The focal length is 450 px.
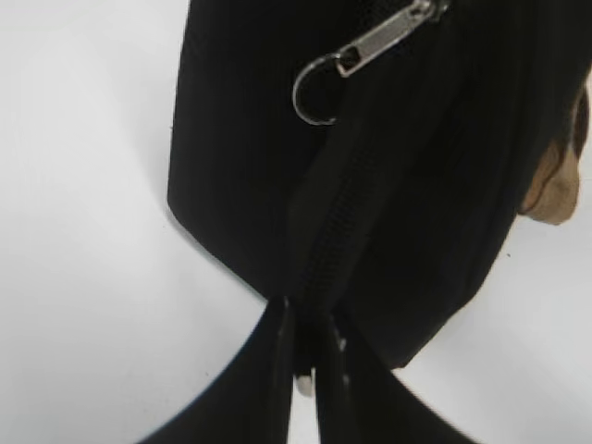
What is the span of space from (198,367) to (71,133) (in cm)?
14.8

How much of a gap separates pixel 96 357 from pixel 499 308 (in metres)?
0.198

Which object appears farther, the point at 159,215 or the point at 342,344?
the point at 159,215

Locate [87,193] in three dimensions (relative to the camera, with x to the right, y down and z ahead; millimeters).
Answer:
(-110, -8, 239)

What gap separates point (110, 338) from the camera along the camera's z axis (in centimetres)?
20.8

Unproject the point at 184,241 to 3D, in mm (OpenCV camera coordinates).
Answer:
(-59, 17, 235)

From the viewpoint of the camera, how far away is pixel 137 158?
0.833 feet

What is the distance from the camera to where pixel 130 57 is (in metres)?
0.290

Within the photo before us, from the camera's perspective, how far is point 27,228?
225 mm

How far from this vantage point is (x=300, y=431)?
0.658ft

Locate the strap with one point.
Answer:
[319, 277]

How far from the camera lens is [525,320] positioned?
23.7 centimetres

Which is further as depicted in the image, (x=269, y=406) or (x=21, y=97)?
(x=21, y=97)

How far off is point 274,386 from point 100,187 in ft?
0.649

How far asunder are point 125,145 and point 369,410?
227 millimetres

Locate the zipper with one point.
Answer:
(375, 42)

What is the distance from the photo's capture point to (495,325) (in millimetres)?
235

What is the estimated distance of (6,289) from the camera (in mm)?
211
